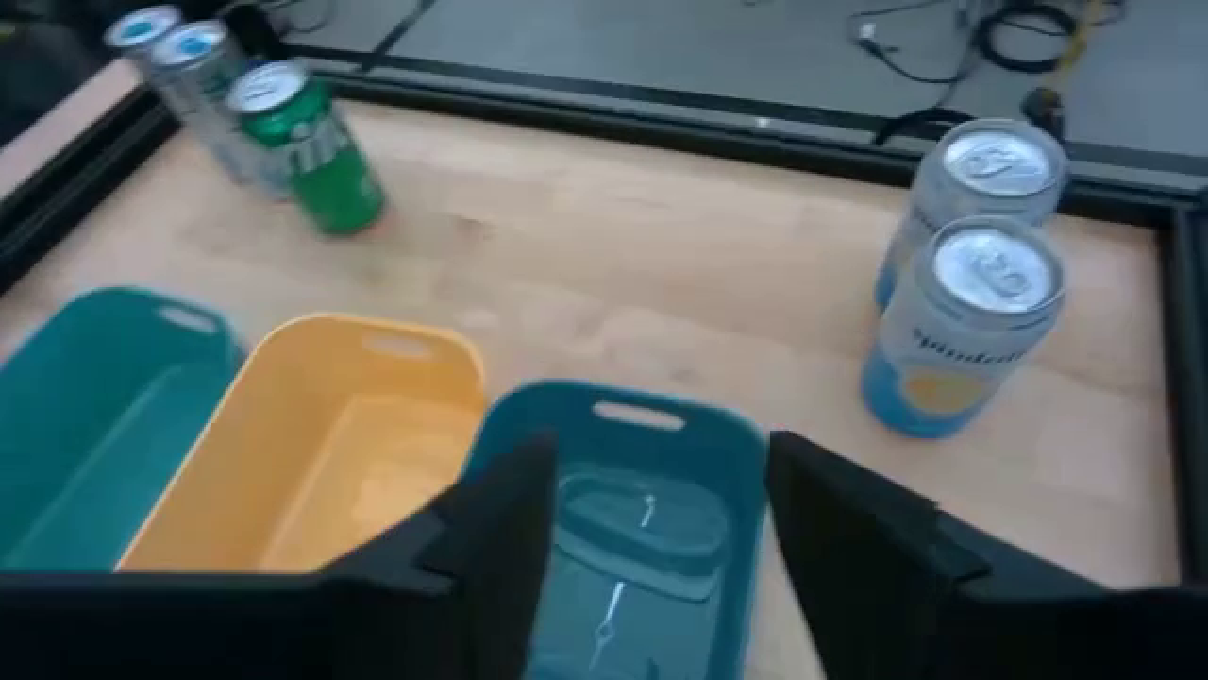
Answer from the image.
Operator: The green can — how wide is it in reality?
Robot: ~6.8 centimeters
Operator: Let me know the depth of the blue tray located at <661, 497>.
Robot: ~34.7 centimeters
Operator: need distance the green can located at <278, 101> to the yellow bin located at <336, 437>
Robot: ~22.8 centimeters
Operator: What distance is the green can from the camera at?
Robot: ~40.6 centimeters
